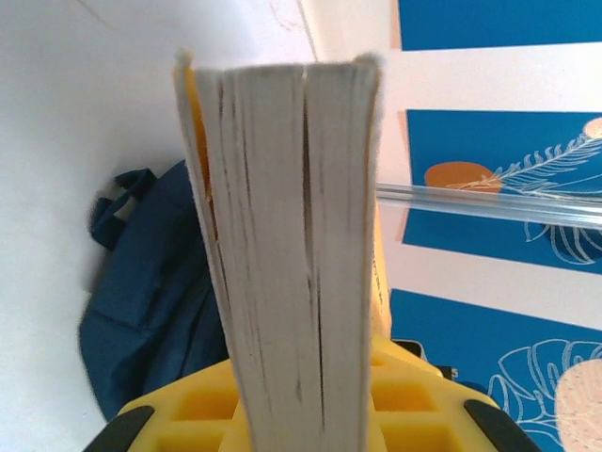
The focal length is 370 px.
**At what distance from the camera does the bag at pixel (150,300) appear? A rough figure will do.**
About 10 inches.

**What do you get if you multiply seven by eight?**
Seven times eight is fifty-six.

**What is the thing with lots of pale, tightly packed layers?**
It's a thick book, seen from the edge of its pages.

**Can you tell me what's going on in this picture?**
A yellow gripper is seen up close with a thick book standing page-edges out in front of it, with a dark blue fabric item on a white surface and blue patterned panels in the background.

**How far into the scene is the book at pixel (282,235), counting from the camera? A rough figure will do.**
About 2 inches.

**what is distance between point (142,296) and the book at pixel (282,235)
A rough figure will do.**
About 9 inches.

